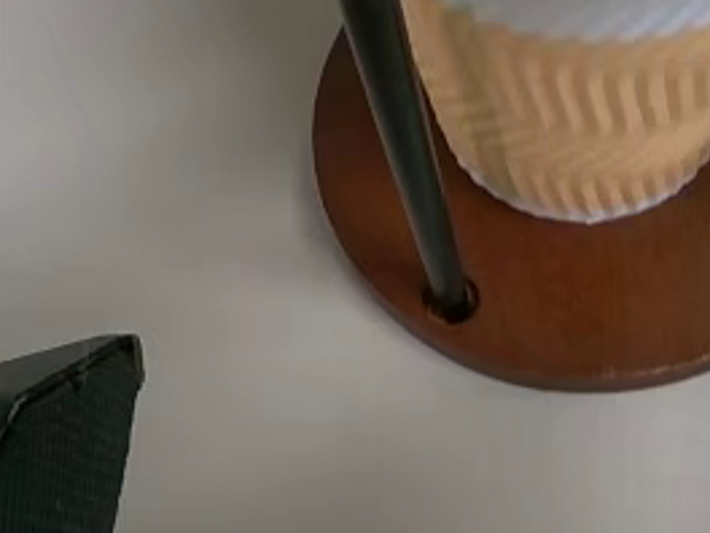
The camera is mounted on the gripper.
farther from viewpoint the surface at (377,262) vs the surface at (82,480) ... the surface at (377,262)
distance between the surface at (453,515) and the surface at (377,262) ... 4.7 cm
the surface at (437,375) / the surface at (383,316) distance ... 1.6 cm
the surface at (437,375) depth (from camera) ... 19.8 cm
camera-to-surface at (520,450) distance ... 19.0 cm
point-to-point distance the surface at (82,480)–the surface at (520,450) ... 11.7 cm
